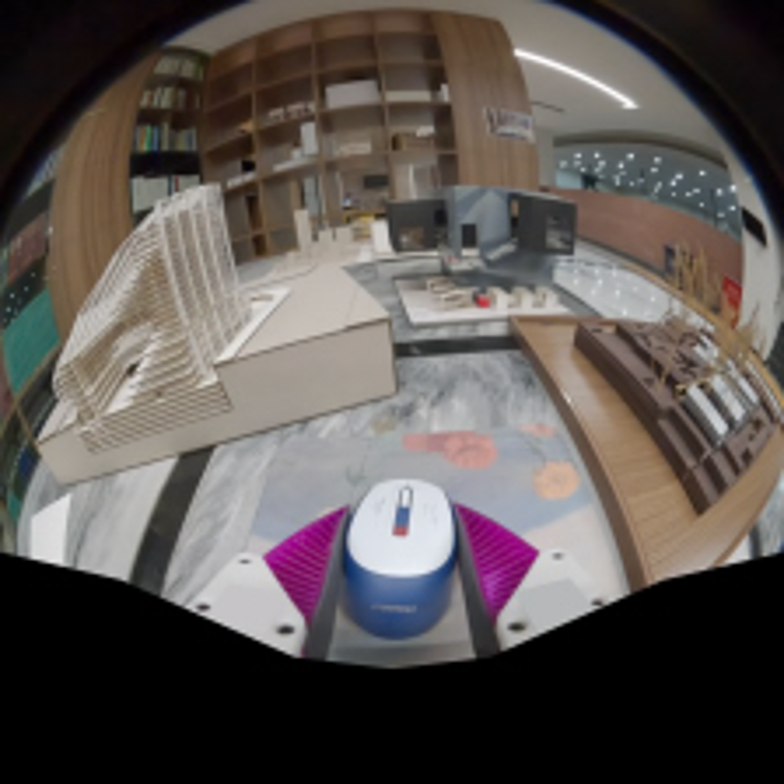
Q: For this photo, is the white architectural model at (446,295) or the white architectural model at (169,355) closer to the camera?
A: the white architectural model at (169,355)
